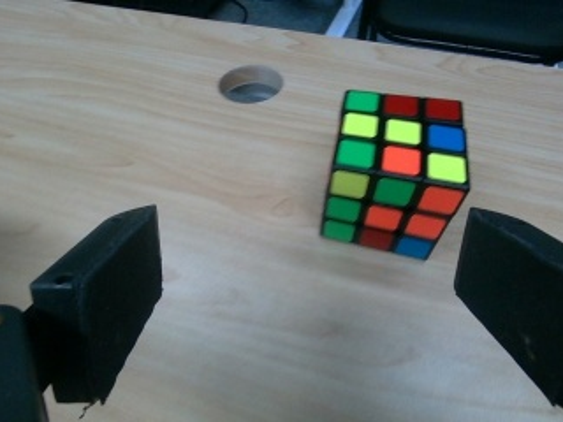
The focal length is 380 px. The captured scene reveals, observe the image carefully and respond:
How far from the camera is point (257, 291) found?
18.6 cm

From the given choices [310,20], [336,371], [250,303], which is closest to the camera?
[336,371]

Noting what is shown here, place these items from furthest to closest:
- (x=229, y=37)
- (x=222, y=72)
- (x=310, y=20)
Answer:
(x=310, y=20) > (x=229, y=37) > (x=222, y=72)

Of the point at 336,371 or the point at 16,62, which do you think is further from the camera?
the point at 16,62

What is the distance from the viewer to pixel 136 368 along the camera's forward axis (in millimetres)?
164

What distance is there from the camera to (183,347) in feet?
0.557

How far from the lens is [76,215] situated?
0.713ft

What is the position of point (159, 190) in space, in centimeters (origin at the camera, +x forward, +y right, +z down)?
(22.7, -7.4, -1.2)

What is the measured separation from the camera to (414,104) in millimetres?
180

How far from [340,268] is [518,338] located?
0.380ft

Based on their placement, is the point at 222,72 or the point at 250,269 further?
the point at 222,72

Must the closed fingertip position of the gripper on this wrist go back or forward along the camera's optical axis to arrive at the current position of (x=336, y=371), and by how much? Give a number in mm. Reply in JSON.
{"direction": "forward", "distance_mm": 50}

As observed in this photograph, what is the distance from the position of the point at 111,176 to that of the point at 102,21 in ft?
0.691

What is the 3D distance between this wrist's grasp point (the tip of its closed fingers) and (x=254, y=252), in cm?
9.0

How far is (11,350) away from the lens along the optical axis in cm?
5.2

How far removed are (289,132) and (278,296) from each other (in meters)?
0.118

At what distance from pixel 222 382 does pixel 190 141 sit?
0.509 feet

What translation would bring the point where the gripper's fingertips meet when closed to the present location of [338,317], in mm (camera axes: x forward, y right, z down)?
(64, 21, 41)

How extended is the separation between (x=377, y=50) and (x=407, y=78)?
1.70 inches

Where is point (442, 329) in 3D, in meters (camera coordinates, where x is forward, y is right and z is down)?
(0.172, 0.072, 0.053)

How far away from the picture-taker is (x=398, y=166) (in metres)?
0.157

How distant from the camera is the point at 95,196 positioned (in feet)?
0.741

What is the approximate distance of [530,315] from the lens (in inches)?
2.95

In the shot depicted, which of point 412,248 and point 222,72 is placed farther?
point 222,72

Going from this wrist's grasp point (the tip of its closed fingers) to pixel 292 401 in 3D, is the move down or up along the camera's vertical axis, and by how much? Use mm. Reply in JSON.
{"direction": "down", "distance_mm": 69}

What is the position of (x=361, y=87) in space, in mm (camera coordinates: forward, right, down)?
(284, 59, -92)

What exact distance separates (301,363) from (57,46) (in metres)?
0.343
